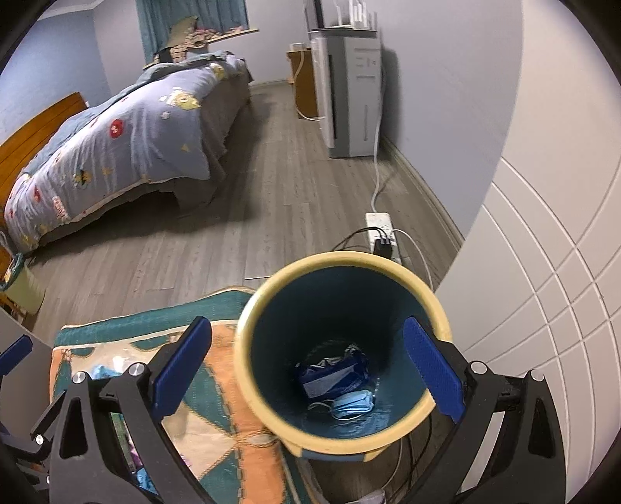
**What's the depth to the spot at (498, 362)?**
about 0.254 m

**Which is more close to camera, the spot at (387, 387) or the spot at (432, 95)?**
the spot at (387, 387)

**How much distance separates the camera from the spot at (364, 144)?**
about 0.974 m

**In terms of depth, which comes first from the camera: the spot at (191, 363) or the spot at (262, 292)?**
the spot at (191, 363)

